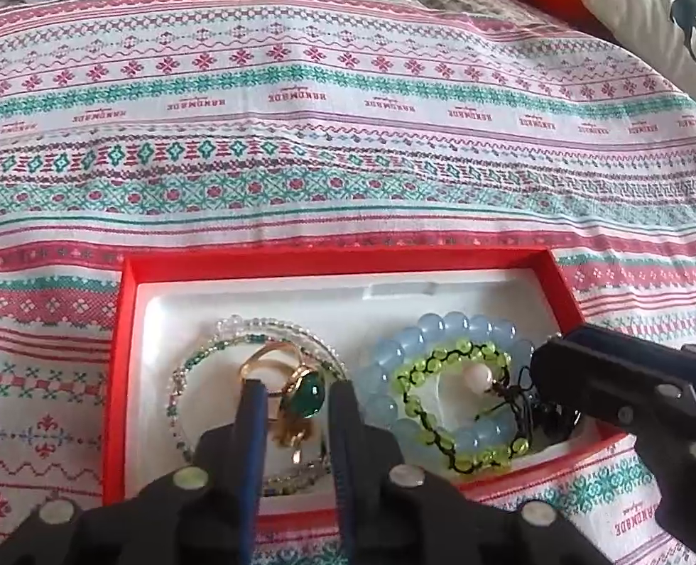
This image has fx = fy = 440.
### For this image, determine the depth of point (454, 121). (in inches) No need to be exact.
13 inches

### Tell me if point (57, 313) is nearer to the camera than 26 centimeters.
yes

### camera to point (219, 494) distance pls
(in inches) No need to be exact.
3 inches

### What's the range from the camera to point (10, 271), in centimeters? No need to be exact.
17 centimeters

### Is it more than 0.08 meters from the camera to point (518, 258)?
yes

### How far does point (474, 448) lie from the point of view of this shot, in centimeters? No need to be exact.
13 centimeters

